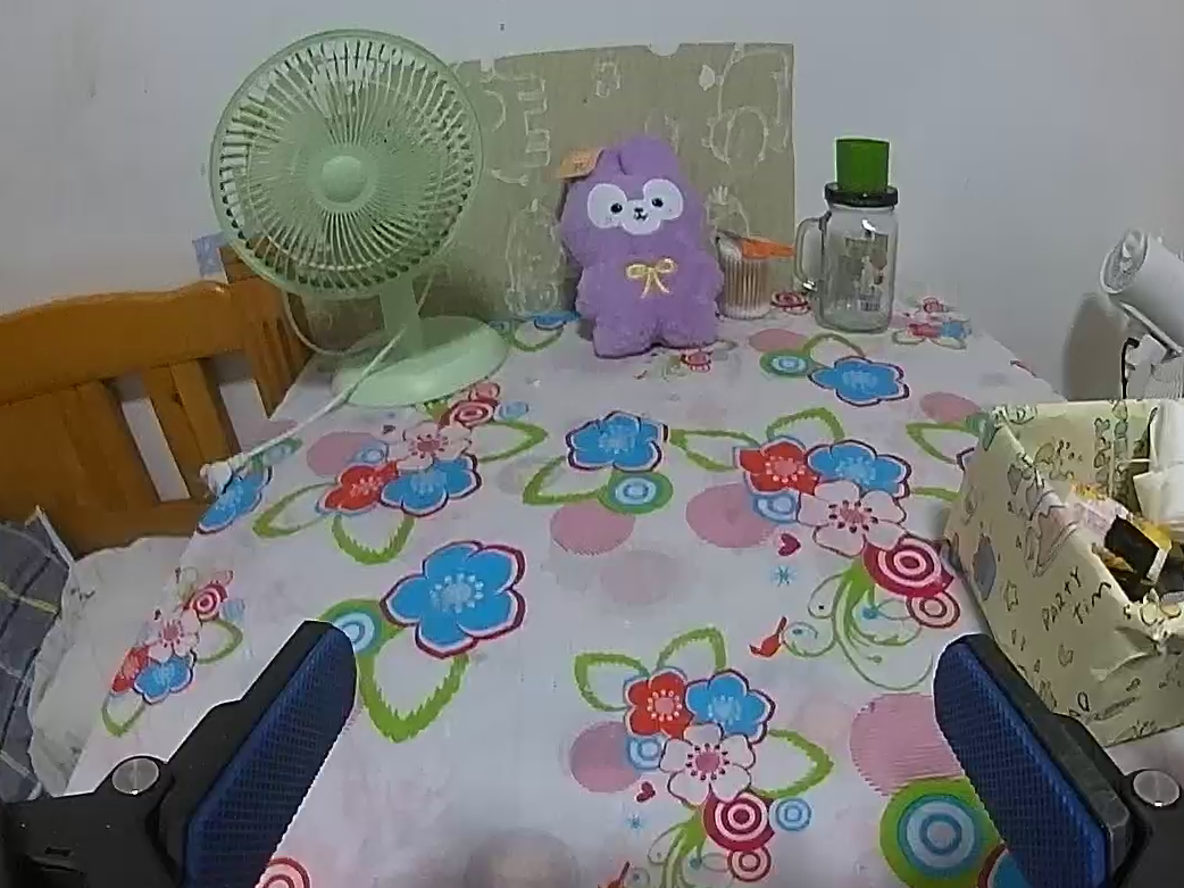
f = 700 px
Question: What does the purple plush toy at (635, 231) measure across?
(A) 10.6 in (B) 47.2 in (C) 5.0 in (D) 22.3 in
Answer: (C)

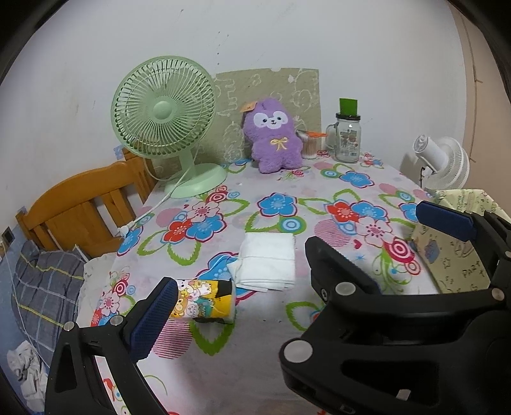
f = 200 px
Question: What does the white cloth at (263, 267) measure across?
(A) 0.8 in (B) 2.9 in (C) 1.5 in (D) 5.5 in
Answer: (B)

